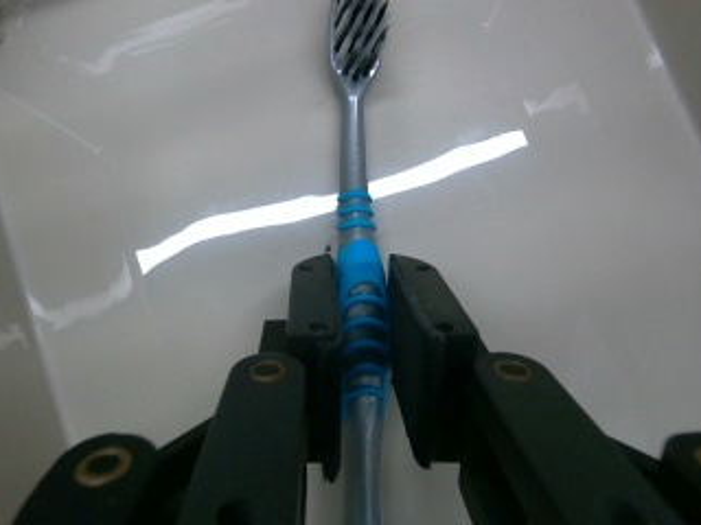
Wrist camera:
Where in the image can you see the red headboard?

No red headboard in view

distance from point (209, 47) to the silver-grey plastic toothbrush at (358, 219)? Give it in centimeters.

6.5 centimetres

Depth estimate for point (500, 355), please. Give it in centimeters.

7.4 centimetres

